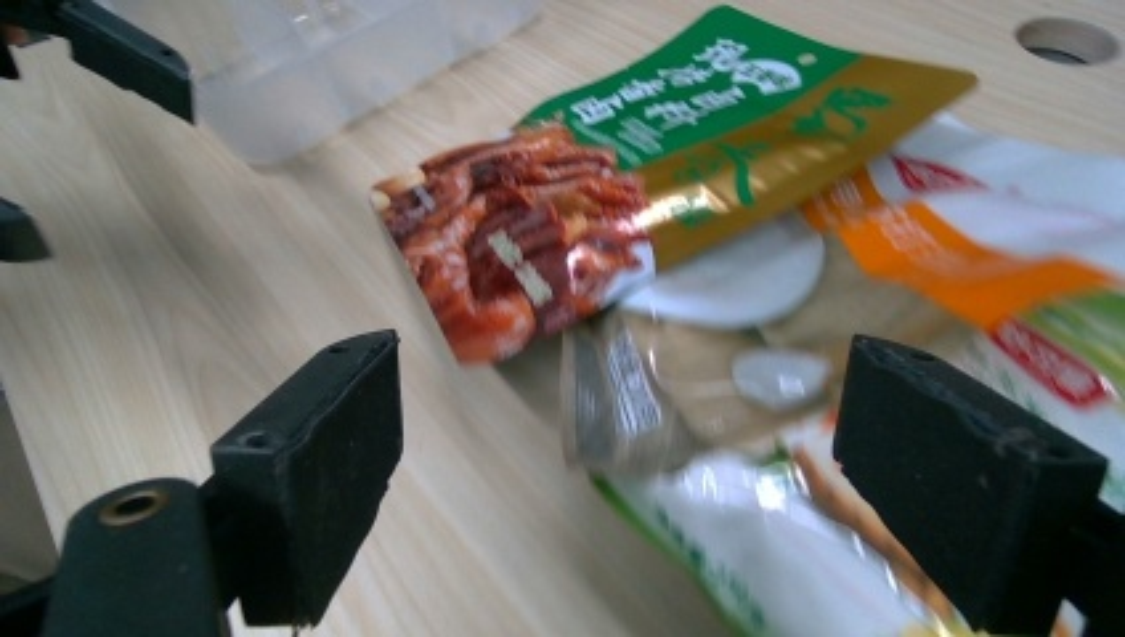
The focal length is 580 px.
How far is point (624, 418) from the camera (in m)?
0.166
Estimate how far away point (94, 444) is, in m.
0.224
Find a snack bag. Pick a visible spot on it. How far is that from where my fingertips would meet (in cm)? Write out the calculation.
Where the fingertips would meet: pixel (607, 352), depth ≈ 11.2 cm
Snack bag: pixel (661, 157), depth ≈ 24.1 cm
Ahead = object depth - fingertip depth = 24.1 - 11.2 = 12.9 cm
Right of the fingertips ≈ 3.3 cm
Down from the fingertips ≈ -7.4 cm
Total distance = sqrt(ahead^2 + right^2 + down^2) = sqrt(12.9^2 + 3.3^2 + (-7.4)^2) = 15.2 cm
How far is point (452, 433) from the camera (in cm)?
21.3
